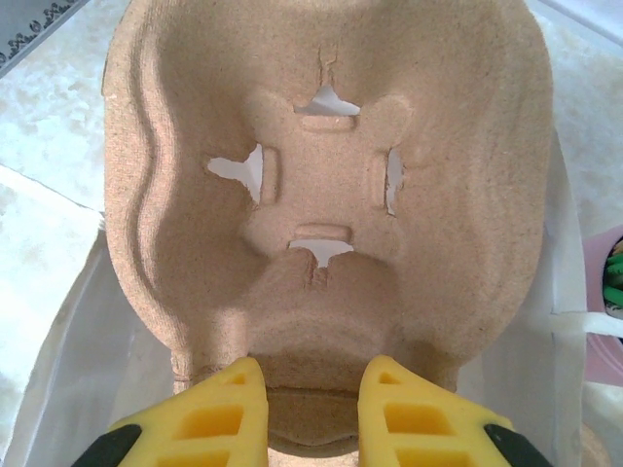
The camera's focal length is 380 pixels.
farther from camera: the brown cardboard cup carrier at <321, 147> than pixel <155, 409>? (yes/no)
Yes

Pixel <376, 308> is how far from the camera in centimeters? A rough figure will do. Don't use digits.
Ten centimetres

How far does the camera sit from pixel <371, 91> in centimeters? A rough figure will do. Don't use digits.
Eleven centimetres

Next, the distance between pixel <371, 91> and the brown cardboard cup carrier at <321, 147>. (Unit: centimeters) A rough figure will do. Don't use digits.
Two centimetres

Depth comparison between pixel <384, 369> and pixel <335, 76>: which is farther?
Pixel <335, 76>

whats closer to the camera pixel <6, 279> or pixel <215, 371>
Pixel <215, 371>

